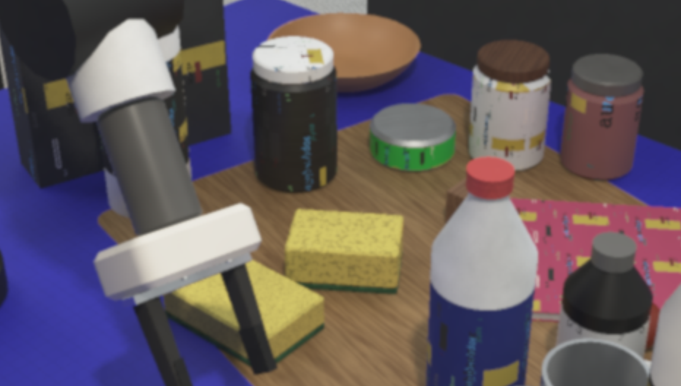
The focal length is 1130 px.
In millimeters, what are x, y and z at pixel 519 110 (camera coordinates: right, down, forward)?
(168, -77, 1051)

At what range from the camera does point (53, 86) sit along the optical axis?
3.385 feet

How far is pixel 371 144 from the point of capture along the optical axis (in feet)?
3.634

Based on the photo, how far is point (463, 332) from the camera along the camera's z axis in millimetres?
729

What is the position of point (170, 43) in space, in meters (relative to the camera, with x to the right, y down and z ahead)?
(-0.143, -0.126, 0.958)

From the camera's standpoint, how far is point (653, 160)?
111.2 centimetres

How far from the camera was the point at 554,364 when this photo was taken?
71.8 centimetres

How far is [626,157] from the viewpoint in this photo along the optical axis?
1066mm

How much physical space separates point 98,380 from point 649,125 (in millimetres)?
827

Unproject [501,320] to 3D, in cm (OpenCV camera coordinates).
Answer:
(10.3, 8.2, 72.1)

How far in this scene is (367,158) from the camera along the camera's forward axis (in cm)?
111.8

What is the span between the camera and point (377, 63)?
50.75 inches

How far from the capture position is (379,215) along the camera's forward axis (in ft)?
3.143
